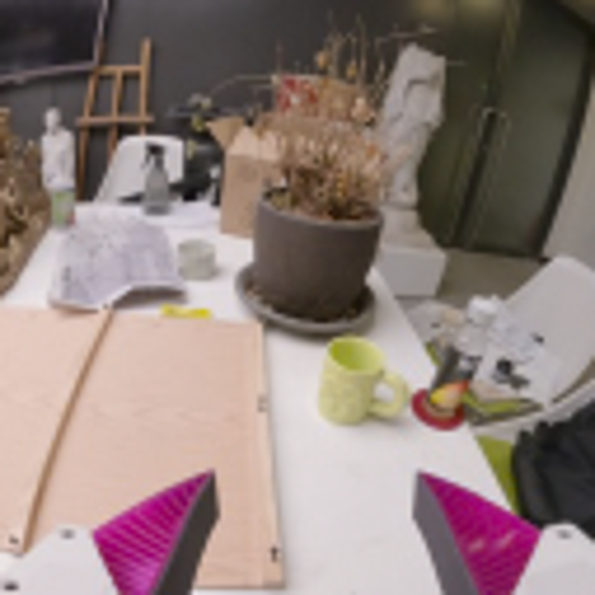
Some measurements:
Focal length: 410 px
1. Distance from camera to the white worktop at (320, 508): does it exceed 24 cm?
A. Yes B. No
A
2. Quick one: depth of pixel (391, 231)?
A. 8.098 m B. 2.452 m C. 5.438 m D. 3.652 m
B
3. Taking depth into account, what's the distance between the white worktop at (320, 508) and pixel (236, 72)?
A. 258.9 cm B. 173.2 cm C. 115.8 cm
A
